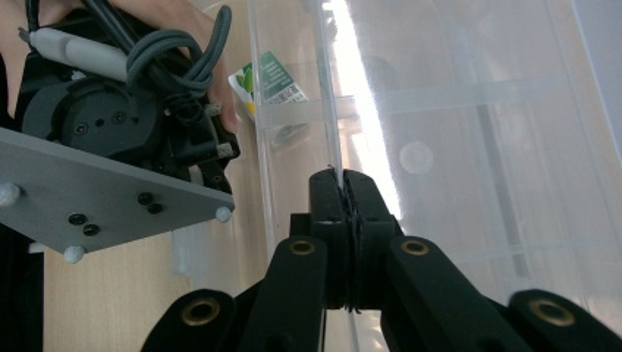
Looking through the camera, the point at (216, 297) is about 7.4 centimeters away.
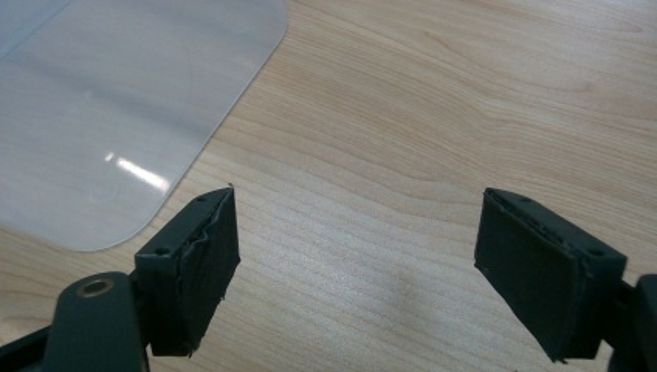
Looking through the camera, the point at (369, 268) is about 14.2 centimeters away.
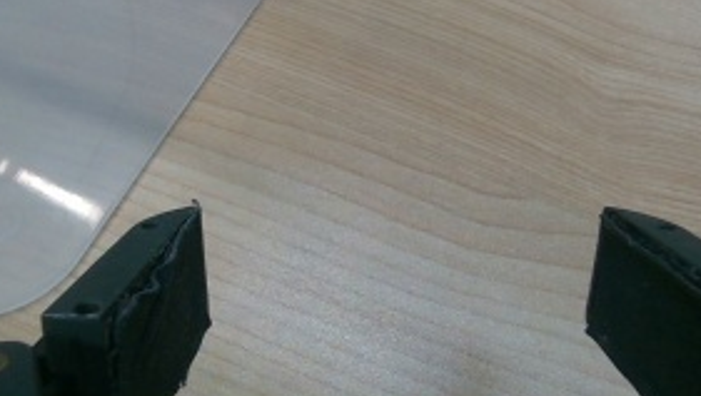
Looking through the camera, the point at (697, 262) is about 7.4 centimeters away.
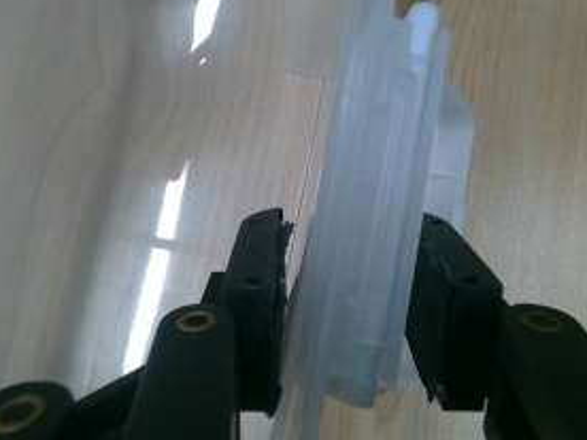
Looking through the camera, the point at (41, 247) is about 16.2 centimeters away.
